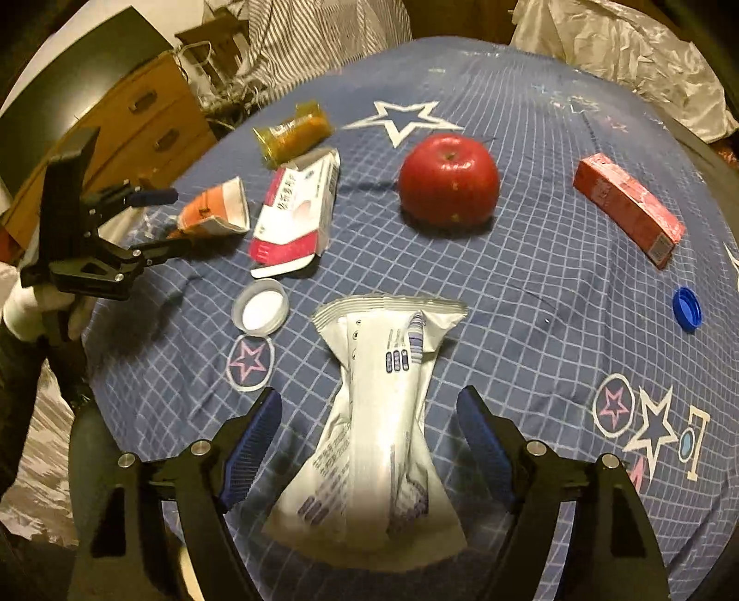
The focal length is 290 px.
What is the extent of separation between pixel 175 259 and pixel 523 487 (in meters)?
0.327

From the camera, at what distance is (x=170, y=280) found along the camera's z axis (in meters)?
0.233

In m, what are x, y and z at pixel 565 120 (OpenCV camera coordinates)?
(0.321, -0.320, 0.293)

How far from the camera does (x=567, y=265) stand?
0.605 feet

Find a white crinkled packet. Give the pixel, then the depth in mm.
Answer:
(379, 416), 121 mm

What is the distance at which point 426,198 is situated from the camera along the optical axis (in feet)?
0.639

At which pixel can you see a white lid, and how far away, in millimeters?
(260, 312), 198 millimeters

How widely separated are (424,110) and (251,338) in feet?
1.238

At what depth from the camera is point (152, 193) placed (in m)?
0.208

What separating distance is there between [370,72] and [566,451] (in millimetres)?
699

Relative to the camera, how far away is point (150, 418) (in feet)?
0.563

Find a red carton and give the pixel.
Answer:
(628, 208)

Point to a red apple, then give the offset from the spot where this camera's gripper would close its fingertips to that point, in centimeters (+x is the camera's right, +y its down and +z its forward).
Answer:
(448, 180), offset (5.6, -13.4, 5.3)

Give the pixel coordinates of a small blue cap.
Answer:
[687, 308]

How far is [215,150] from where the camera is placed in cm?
38.3

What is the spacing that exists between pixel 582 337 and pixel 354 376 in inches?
6.15

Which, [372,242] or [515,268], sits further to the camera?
[372,242]

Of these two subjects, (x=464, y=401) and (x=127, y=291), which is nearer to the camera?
(x=464, y=401)

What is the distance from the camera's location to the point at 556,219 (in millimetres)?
209

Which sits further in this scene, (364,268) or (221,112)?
(221,112)

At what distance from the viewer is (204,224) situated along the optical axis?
0.209 metres

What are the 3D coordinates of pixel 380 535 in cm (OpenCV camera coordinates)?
(0.5, 9.3, 9.5)
